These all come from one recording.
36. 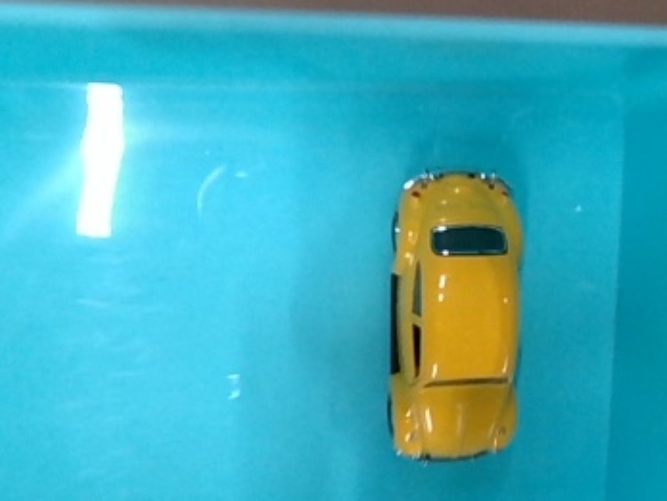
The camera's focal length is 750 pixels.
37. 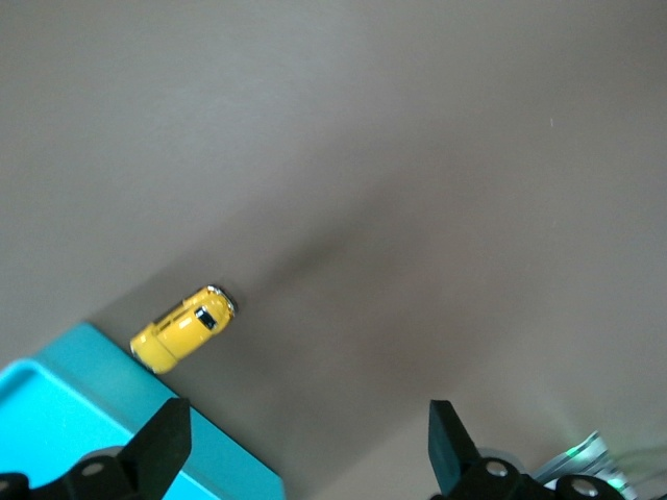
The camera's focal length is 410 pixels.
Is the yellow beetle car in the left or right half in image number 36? Right
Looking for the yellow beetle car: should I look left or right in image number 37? Left
